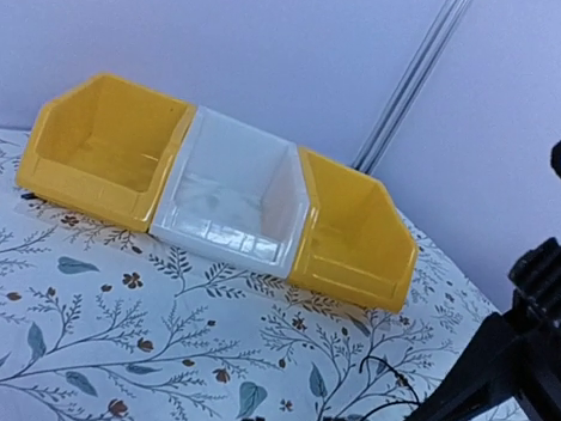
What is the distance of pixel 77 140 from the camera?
388mm

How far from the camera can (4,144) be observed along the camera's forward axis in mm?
353

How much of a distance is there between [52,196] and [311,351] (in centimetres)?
24.3

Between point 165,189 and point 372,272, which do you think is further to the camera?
point 372,272

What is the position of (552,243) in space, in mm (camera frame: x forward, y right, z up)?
(101, 79, -9)

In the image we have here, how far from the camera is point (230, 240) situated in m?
0.326

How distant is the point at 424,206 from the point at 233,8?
46.6 cm

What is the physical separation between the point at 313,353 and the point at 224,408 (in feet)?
0.330

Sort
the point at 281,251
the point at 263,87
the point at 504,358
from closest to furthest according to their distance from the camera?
1. the point at 504,358
2. the point at 281,251
3. the point at 263,87

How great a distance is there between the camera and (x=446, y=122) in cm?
67.8

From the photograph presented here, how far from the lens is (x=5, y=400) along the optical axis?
0.568ft

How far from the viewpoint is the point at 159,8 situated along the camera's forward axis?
0.424 metres

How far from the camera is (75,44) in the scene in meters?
0.396

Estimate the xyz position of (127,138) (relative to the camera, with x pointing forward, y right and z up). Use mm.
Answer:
(438, -174, 83)

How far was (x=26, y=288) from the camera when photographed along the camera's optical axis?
240 mm

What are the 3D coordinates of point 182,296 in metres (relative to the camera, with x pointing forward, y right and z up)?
(0.307, -0.077, -0.066)

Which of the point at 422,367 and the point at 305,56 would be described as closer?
the point at 422,367

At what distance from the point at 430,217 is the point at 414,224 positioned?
3.4 cm

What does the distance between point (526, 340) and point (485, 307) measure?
16.49 inches

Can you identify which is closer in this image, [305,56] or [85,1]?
[85,1]

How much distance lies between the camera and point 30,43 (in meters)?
0.364

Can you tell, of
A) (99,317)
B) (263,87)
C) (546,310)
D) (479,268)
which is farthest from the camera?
(479,268)

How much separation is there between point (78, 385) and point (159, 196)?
15.7cm
